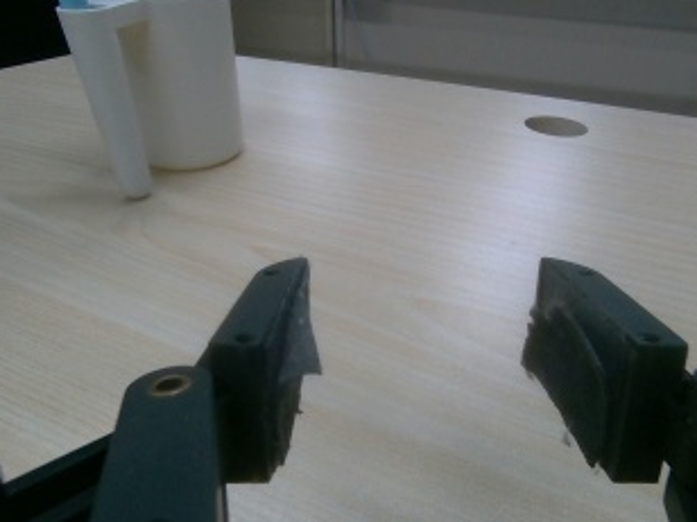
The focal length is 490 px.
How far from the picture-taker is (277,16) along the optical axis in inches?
63.29

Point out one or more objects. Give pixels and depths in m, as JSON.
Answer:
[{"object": "cup", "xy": [179, 82], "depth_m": 0.282}]

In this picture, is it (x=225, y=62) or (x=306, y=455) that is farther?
(x=225, y=62)

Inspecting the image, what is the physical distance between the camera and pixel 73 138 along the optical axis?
0.365 metres

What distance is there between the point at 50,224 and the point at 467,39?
4.858ft

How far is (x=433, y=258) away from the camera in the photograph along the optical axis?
234 millimetres

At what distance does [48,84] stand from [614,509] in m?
0.552

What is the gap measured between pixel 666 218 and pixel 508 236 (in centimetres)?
9.8

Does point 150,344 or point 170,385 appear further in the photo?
point 150,344

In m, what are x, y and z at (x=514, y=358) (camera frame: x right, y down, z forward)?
(0.062, 0.036, 0.180)

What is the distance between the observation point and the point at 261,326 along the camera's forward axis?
2.95 inches

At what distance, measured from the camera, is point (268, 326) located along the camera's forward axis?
0.074m

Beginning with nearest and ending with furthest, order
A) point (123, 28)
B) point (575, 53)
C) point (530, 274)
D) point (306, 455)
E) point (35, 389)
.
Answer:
point (306, 455), point (35, 389), point (530, 274), point (123, 28), point (575, 53)

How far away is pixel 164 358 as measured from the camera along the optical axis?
0.184 meters

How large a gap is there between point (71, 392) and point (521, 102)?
414mm

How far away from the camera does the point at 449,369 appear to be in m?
0.176

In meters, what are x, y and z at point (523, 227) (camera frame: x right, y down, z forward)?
(0.094, -0.018, 0.259)

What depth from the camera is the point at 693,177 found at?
1.016 feet
